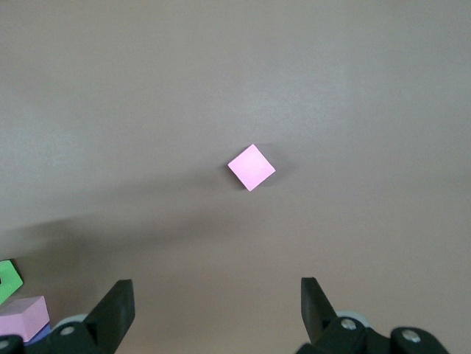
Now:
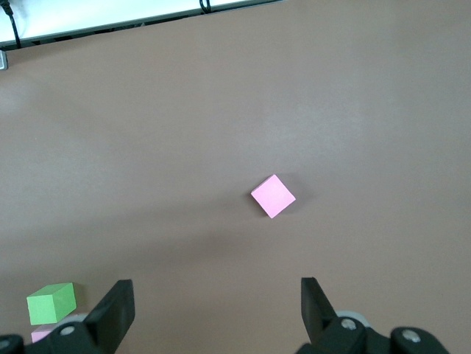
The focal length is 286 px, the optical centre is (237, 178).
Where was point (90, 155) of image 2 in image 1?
[47, 123]
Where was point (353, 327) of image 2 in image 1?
on the gripper
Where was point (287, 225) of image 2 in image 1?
[266, 198]
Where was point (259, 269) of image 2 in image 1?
[237, 244]
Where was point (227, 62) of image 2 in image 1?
[201, 18]
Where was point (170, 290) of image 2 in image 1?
[143, 268]
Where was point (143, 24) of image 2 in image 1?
out of view
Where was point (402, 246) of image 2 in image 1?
[382, 218]
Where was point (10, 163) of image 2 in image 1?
out of view
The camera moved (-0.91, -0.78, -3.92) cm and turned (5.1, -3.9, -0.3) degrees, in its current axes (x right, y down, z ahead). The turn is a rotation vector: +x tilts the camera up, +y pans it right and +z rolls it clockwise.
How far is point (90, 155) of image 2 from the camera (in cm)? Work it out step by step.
Same point in image 1: (47, 123)
Lens distortion: small
With the camera's turn undone = (47, 123) rotated by (-5.1, 3.9, 0.3) degrees = (76, 150)
Parallax in x = 76 - 90 = -14 px
Pixels from centre = 76 - 237 = -161 px
Depth = (focal length · move right - pixels from centre · move ahead) / parallax = (286 · (-0.91) - (-161) · (-3.92)) / (-14) = (-260.26 - 631.12) / (-14) = -891.38 / (-14) = 63.7 cm
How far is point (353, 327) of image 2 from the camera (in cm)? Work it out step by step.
Same point in image 1: it moves with the camera, so can't triangulate
Estimated depth ≈ 10.2 cm
